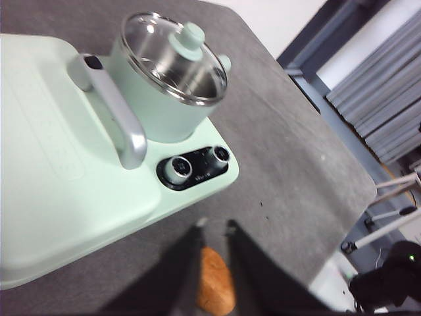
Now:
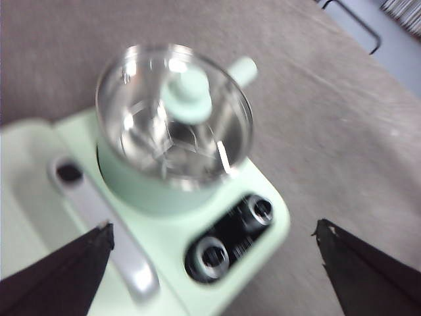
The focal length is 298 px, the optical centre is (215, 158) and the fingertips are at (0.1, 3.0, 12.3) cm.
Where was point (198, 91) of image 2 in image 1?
[196, 39]
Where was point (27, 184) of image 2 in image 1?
[51, 69]
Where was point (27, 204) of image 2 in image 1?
[49, 81]
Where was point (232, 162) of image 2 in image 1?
[208, 97]
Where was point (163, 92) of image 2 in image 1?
[170, 38]
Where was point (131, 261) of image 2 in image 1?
[132, 126]
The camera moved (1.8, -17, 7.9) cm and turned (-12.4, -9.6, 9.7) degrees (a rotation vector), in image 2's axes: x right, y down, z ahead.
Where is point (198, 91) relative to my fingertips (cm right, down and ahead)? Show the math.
Same point in image 1: (196, 39)
Lens distortion: small
Without the rotation = (196, 39) rotated by (12.4, 9.6, -9.7) degrees = (219, -42)
Shift in y = -42 − 91 = -133 px
Pixels from centre = -42 − 158 = -200 px
Depth = (focal length × move down − pixels from centre × move ahead) ÷ shift = (298 × (-17) − (-200) × 7.9) ÷ (-133) = (-5066 − (-1580)) ÷ (-133) = -3486 ÷ (-133) = 26.2 cm
Right of the camera = (x − centre x) × depth ÷ focal length = (198 − 215) × 26.2 ÷ 298 = -1.5 cm
Down from the camera = (y − centre y) × depth ÷ focal length = (91 − 158) × 26.2 ÷ 298 = -5.9 cm
Offset = (right, down, depth) − fingertips = (-1.5, -5.9, 26.2) − (0.1, 3.0, 12.3) = (-1.6, -8.9, 13.9) cm
Would the fingertips close on that exact spot? no
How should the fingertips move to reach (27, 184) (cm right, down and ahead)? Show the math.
Same point in image 1: (51, 69)
Lens distortion: small
Without the rotation = (51, 69) rotated by (12.4, 9.6, -9.7) degrees = (83, 30)
Shift in y = 30 − 184 = -154 px
Pixels from centre = 30 − 158 = -128 px
Depth = (focal length × move down − pixels from centre × move ahead) ÷ shift = (298 × (-17) − (-128) × 7.9) ÷ (-154) = (-5066 − (-1011.2)) ÷ (-154) = -4054.8 ÷ (-154) = 26.3 cm
Right of the camera ≈ -16.4 cm
Down from the camera ≈ 2.3 cm
Offset = (right, down, depth) − fingertips = (-16.4, 2.3, 26.3) − (0.1, 3.0, 12.3) = (-16.5, -0.7, 14.0) cm
Would the fingertips close on that exact spot? no
